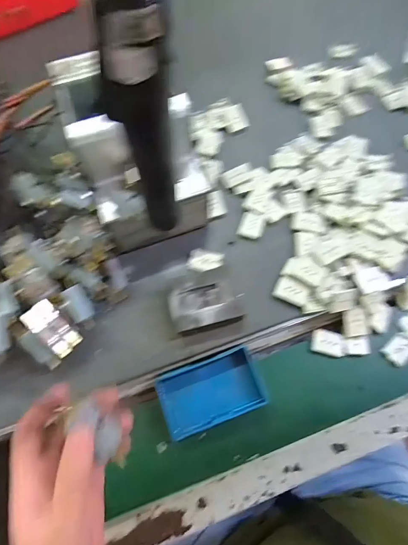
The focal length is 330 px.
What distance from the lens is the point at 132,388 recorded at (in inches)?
15.35

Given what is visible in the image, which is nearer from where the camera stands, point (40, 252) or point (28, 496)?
point (28, 496)

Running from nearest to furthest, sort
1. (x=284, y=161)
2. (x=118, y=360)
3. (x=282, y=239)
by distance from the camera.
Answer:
(x=118, y=360), (x=282, y=239), (x=284, y=161)

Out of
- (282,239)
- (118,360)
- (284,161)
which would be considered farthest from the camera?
(284,161)

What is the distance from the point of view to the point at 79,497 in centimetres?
21.3

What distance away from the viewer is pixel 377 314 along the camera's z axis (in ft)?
1.385

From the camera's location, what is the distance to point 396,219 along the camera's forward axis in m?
0.430

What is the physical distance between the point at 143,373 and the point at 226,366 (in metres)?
0.098

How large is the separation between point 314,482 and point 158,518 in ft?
0.745

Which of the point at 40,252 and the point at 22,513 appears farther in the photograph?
the point at 40,252

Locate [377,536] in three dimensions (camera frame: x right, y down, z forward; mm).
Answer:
(179, 273, 343)

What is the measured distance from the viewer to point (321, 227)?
1.437 ft

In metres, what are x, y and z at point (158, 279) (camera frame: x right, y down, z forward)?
(-0.059, 0.009, 0.430)

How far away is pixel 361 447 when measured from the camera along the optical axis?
1.237 ft

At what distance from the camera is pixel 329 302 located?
0.396 metres

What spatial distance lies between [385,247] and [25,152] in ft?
1.463

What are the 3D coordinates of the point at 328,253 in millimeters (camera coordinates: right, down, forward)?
(154, -24, 410)

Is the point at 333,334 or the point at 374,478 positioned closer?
the point at 333,334

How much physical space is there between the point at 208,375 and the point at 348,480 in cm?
26.0

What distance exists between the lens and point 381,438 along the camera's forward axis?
38.2cm

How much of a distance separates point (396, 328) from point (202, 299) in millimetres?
256

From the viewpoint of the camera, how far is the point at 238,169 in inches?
18.51

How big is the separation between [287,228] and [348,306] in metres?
0.124
